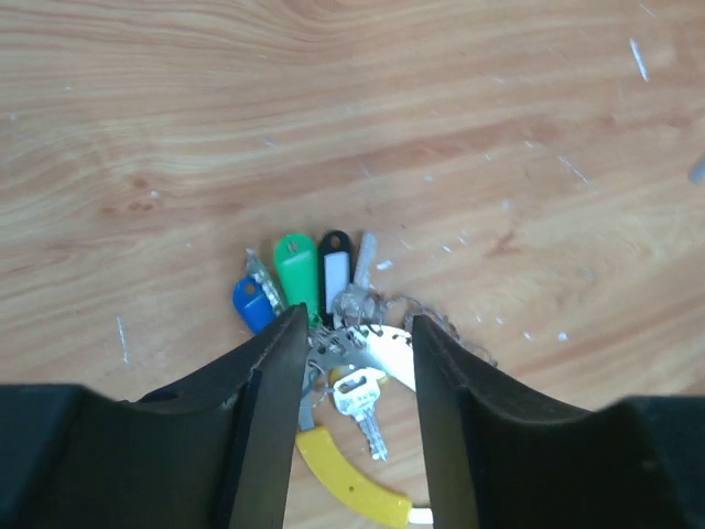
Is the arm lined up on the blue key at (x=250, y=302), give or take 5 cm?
nope

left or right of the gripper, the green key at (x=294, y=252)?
left

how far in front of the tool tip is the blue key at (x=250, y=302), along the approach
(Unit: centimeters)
3.7 cm

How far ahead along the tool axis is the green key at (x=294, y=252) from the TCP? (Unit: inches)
2.3 in

